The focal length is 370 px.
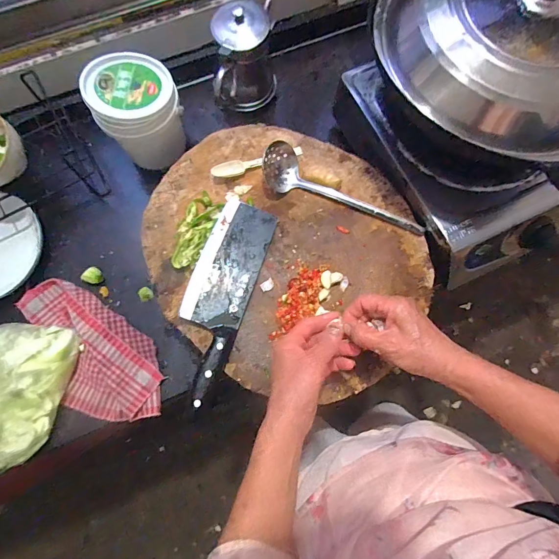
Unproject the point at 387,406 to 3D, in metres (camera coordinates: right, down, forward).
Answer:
(0.245, 0.287, 0.827)

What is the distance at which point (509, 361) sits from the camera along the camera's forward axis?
126.6cm

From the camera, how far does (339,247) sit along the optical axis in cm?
52.8

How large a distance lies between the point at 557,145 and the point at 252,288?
1.318 ft

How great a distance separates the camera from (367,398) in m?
1.227

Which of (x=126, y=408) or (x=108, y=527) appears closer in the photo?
(x=126, y=408)

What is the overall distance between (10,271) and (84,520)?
93.3 cm

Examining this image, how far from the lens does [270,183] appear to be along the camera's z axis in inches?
21.10

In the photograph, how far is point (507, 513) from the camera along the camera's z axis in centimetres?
29.2

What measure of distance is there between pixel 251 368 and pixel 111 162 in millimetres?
459

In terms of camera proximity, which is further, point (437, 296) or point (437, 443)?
point (437, 296)

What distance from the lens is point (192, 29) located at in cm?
59.3

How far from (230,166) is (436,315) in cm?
105.5

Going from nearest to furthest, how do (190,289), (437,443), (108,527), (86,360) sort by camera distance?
(437,443), (190,289), (86,360), (108,527)

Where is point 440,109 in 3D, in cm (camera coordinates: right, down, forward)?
(19.6, -20.7, 44.6)

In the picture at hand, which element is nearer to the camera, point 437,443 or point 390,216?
point 437,443

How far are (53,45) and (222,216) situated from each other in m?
0.403

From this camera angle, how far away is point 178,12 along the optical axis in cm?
59.1

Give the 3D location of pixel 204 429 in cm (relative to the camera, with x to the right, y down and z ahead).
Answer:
(-26.9, 53.4, 130.7)

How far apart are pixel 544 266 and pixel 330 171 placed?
121.6 centimetres

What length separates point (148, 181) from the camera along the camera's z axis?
0.676 metres

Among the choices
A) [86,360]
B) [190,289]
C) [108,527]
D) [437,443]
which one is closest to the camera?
[437,443]

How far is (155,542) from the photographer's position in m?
1.175
